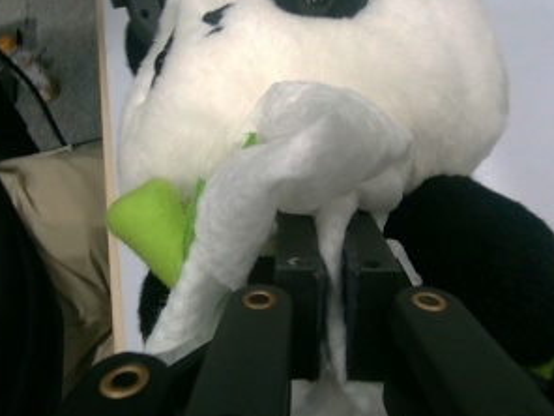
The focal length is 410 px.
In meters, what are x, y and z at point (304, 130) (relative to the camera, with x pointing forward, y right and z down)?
(0.085, 0.006, -0.016)

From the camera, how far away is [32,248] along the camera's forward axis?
33.3cm

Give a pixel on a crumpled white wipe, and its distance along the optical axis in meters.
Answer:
[309, 163], 0.086 meters

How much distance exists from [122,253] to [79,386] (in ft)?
0.62

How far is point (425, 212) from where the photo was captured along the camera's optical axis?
10.7 cm

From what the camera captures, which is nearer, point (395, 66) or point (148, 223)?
point (148, 223)

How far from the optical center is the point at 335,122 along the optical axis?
8.5 cm

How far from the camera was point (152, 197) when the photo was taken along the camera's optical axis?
0.386 feet

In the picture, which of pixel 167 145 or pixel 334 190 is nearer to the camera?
pixel 334 190

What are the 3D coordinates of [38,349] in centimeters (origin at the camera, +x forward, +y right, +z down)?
(30.1, -17.7, 10.5)

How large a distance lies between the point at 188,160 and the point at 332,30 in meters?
0.06

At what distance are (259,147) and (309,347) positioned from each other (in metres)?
0.04

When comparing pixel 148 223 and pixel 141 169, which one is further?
pixel 141 169

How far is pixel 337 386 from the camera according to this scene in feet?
0.27

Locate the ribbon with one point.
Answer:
[148, 220]

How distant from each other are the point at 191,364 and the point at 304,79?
0.291 ft

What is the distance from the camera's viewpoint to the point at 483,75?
131 mm

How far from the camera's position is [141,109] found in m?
0.13

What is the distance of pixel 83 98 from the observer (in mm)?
1159
